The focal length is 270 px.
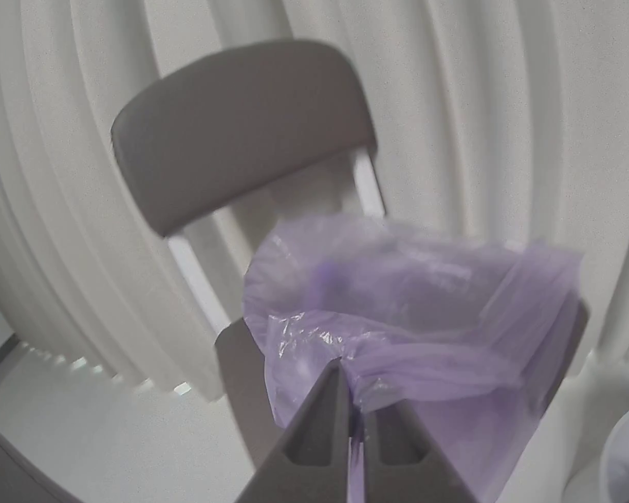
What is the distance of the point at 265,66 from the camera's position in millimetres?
334

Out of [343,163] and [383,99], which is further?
[343,163]

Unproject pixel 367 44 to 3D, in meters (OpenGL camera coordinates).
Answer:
(0.073, 0.312, -0.327)

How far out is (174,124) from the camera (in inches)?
11.96

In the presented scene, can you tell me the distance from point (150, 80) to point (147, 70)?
0.065 feet

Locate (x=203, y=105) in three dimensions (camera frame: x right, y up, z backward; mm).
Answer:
(-152, 189, -313)

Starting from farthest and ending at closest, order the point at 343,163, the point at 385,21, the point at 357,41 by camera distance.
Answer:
the point at 343,163
the point at 357,41
the point at 385,21

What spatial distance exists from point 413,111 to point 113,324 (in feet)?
3.079

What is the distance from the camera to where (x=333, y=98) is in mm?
385

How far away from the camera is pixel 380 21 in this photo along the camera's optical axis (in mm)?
291

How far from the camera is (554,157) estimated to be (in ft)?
0.962

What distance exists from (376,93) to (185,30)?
337 millimetres

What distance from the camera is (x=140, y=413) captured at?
0.799m

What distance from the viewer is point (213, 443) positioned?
66.7 cm

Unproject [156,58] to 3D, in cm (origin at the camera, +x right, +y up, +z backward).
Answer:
(-29.3, 32.9, -36.7)

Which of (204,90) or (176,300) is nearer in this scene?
(204,90)

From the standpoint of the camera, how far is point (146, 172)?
30.6 centimetres

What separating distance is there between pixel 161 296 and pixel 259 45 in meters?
0.587

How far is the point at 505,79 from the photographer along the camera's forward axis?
0.216 meters

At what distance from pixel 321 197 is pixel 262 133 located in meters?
0.181

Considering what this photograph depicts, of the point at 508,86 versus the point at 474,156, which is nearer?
the point at 508,86

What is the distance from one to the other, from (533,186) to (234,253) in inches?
21.35

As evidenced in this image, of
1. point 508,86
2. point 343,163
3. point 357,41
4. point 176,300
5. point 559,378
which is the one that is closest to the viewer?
point 559,378
